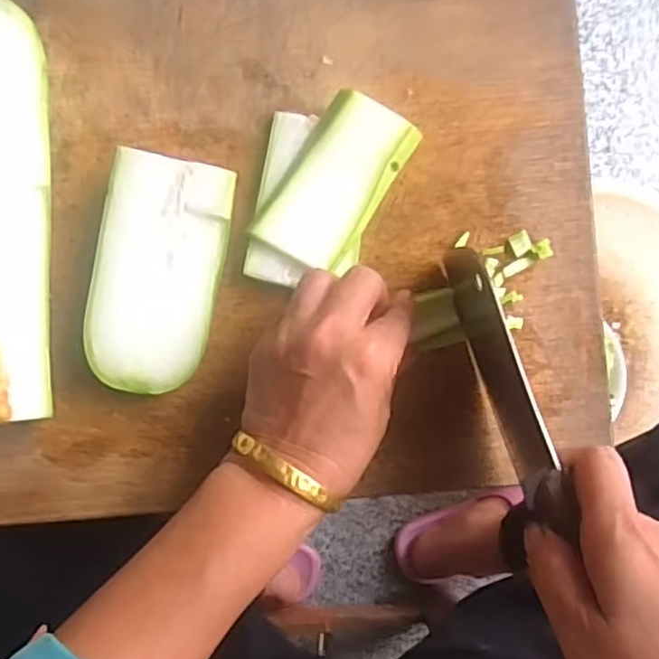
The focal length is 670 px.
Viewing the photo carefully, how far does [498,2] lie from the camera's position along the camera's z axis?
1.319 ft

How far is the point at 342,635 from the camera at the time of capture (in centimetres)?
64.4

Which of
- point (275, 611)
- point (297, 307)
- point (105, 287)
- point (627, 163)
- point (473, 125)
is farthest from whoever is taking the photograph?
point (627, 163)

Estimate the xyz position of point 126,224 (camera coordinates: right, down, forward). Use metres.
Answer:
(-0.105, -0.053, 0.357)

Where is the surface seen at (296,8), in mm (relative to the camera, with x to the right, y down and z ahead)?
(-18, -178, 400)

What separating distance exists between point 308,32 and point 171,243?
0.480 feet

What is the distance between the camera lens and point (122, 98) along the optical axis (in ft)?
1.291

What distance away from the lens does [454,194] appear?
38.5cm

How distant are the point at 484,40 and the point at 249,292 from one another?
19.7cm

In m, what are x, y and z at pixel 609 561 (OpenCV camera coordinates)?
(0.104, 0.086, 0.238)

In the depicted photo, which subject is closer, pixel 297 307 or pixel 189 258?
pixel 297 307

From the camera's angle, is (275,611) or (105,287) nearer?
(105,287)

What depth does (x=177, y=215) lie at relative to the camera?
35.8 centimetres

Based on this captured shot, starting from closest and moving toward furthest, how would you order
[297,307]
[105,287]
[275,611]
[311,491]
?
[311,491], [297,307], [105,287], [275,611]

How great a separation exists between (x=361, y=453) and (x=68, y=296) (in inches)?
7.53

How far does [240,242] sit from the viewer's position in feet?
1.247

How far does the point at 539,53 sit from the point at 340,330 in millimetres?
215

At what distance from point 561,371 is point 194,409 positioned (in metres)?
0.203

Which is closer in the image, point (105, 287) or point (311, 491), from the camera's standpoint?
point (311, 491)

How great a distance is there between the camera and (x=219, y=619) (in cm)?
27.1

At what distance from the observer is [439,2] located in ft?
1.323

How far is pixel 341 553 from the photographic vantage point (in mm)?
732

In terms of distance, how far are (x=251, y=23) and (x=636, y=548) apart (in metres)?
0.338
